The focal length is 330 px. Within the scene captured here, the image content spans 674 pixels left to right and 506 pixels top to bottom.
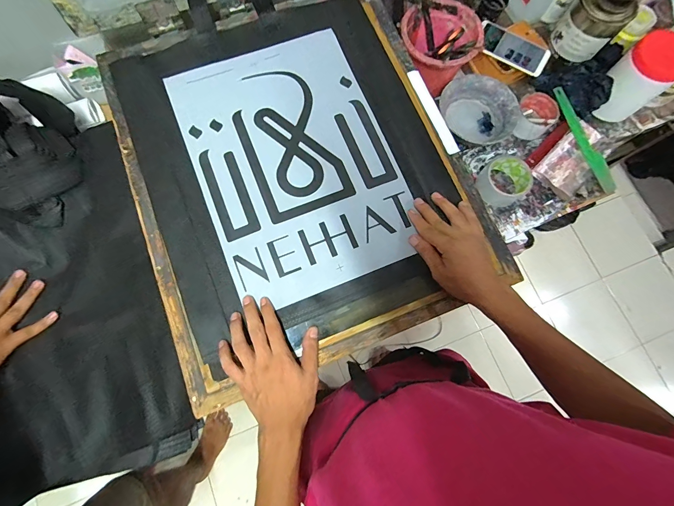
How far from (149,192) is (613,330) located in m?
1.757

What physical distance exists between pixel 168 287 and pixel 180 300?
0.089 ft

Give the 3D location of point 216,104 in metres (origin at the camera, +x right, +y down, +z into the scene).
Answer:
(-0.196, -0.241, 0.526)

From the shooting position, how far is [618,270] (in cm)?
142.7

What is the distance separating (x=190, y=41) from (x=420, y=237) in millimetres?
488

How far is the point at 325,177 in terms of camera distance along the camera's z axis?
0.511 m

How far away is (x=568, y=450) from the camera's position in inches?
8.78

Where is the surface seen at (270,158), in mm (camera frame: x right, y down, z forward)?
(-105, -149, 514)

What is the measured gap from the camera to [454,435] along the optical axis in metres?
0.264

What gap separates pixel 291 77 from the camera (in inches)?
21.54

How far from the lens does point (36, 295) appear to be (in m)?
0.538

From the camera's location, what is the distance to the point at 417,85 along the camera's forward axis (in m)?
0.554

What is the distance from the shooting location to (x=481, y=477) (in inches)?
8.74

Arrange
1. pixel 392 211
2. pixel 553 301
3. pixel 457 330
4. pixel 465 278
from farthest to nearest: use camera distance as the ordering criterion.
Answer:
1. pixel 553 301
2. pixel 457 330
3. pixel 392 211
4. pixel 465 278

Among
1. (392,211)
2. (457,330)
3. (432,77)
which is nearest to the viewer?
(392,211)

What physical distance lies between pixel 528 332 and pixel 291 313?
30.8cm

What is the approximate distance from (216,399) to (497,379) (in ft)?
3.673

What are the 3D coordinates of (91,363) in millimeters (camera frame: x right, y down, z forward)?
(-385, 173, 503)

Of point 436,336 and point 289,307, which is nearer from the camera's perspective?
point 289,307

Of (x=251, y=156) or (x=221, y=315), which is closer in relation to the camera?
(x=221, y=315)

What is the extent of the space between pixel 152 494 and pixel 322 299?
76.0 cm

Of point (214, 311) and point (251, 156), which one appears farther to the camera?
point (251, 156)

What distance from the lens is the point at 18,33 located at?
645 mm
